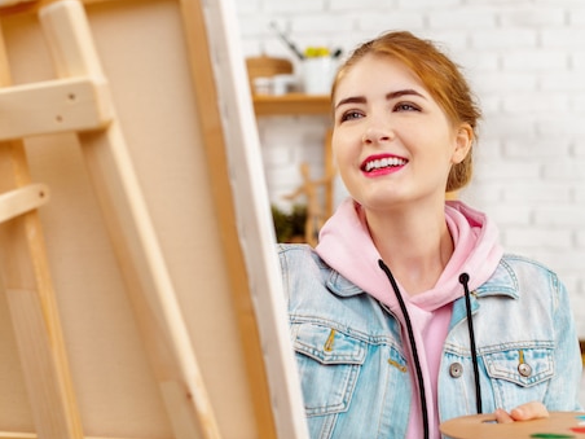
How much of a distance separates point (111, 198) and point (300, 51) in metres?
2.52

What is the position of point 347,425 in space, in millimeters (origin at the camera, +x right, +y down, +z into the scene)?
(94, 350, 1407)

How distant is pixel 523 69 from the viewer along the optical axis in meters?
3.18

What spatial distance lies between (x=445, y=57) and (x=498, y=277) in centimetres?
44

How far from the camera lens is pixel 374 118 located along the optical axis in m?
1.46

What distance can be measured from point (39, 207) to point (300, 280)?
26.4 inches

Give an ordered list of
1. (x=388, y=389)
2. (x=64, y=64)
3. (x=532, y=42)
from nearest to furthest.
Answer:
(x=64, y=64) → (x=388, y=389) → (x=532, y=42)

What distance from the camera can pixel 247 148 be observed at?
0.84 metres

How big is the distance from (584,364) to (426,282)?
1874 millimetres

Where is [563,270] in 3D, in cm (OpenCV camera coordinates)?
(105, 20, 318)

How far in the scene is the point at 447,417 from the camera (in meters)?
1.39

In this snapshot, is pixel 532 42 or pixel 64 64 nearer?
pixel 64 64

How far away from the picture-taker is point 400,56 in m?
1.49

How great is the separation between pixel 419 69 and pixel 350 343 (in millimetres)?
506

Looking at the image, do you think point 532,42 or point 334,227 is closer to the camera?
point 334,227

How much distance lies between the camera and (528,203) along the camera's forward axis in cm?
320

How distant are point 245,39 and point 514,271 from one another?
2.04 m

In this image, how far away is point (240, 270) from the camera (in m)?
0.87

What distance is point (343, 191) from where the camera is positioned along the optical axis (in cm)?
322

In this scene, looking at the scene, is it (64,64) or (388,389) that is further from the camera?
(388,389)

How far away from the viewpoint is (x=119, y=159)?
33.0 inches

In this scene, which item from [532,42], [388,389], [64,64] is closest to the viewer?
[64,64]

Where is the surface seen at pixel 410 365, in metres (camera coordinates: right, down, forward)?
(0.20, 0.25, 1.43)
